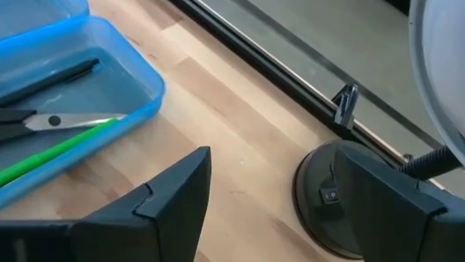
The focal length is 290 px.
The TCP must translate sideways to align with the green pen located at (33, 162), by 19.9 centimeters left.
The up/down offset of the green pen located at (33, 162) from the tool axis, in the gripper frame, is 7.0 centimeters down.
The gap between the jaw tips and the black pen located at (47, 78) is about 29.8 centimeters.
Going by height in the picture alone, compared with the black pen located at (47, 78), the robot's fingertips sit lower.
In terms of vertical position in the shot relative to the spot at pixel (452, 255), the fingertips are further up.
